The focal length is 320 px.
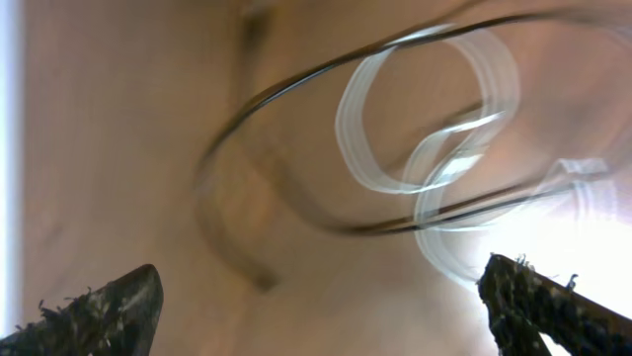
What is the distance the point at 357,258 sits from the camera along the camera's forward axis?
31.0 centimetres

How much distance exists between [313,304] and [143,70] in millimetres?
300

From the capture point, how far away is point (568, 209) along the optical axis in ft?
0.848

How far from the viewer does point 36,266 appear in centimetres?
42.2

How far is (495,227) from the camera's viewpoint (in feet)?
0.901

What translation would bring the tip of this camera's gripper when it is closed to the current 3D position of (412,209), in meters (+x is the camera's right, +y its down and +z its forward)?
(0.090, -0.006, 0.195)

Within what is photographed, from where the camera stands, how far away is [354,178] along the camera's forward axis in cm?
29.8

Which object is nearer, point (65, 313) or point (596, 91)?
point (65, 313)

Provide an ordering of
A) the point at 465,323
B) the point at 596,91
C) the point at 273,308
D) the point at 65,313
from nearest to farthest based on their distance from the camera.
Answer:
the point at 65,313 < the point at 596,91 < the point at 465,323 < the point at 273,308

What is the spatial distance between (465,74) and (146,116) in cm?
31.3

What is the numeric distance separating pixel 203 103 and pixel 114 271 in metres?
0.242

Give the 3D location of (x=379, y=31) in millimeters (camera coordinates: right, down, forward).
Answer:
(56, -123, 270)

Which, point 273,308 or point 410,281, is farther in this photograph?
point 273,308

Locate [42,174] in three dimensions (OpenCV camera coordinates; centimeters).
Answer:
(-33.2, -0.3, 39.0)

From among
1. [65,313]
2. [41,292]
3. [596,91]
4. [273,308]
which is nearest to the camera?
[65,313]

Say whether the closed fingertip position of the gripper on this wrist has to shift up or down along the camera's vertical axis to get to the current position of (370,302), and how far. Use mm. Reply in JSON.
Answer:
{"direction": "down", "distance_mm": 88}

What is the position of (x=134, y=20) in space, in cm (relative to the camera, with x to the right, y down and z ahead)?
(-18.2, -16.0, 32.4)

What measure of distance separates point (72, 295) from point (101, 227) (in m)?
0.115

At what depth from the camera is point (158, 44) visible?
12.68 inches

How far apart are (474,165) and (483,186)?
0.77 inches

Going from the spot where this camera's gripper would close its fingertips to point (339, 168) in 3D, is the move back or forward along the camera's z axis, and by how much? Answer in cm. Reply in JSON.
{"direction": "forward", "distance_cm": 20.5}

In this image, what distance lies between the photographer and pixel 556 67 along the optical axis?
0.244m

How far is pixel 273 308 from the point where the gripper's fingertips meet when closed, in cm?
27.4

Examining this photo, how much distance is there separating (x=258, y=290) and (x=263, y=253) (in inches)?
1.70

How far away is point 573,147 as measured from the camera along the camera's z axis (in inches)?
9.85

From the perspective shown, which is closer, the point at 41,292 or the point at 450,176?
the point at 450,176

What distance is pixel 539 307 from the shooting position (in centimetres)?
6.6
